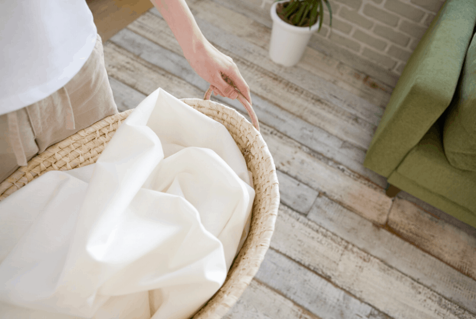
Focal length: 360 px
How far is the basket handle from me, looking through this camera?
74.8 cm.
